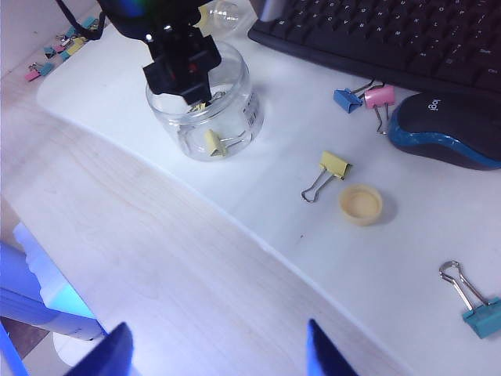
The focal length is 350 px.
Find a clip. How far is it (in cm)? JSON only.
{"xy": [331, 164], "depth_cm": 31.1}
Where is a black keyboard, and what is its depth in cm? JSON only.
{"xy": [418, 45], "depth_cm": 33.5}
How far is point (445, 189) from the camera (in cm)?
28.0
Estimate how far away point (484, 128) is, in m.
0.265
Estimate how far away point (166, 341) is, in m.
0.337
